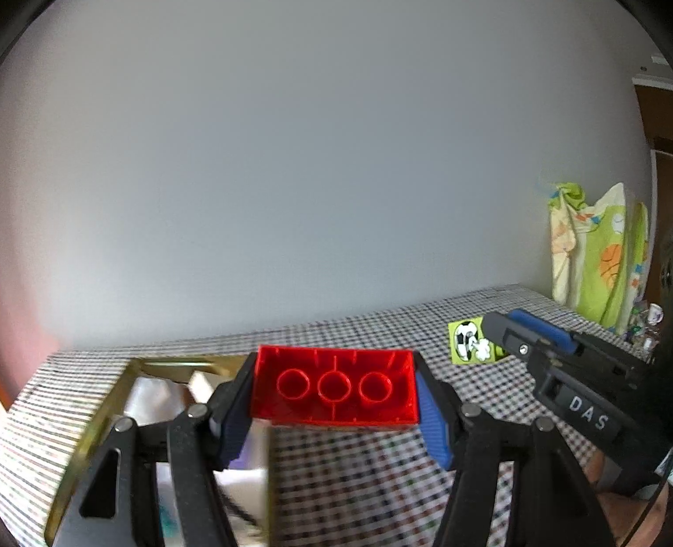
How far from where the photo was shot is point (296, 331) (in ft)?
1.50

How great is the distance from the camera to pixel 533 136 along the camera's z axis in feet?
1.58

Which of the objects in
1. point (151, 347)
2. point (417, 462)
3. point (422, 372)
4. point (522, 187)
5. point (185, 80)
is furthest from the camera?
point (522, 187)

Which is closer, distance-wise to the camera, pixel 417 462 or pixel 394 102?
pixel 417 462

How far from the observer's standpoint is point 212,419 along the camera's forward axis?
0.212 feet

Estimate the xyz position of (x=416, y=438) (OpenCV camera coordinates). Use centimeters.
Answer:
(8.0, 16.2, 22.1)

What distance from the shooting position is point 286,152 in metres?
0.41

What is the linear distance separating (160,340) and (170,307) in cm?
7.6

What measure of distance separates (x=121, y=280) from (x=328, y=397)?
488 millimetres

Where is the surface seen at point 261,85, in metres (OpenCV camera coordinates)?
(-0.125, -0.322, 0.364)

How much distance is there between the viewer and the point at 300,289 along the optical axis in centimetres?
47.8

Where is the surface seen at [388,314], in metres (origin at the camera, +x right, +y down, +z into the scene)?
(0.097, 0.076, 0.496)

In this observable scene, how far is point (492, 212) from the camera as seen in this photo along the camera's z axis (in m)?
0.53

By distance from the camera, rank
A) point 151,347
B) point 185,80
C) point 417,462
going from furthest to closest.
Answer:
1. point 151,347
2. point 185,80
3. point 417,462

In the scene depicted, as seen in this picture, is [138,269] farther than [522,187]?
No

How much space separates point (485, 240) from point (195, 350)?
63.4 cm

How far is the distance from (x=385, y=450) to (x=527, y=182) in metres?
0.67

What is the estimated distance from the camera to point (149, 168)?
34.9 cm

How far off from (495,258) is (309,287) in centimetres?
44.3

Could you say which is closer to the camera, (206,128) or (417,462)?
(417,462)

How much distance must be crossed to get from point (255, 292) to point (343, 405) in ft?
1.30

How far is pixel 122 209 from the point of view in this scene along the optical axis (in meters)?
0.35

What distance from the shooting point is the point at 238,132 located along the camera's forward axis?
0.38 m
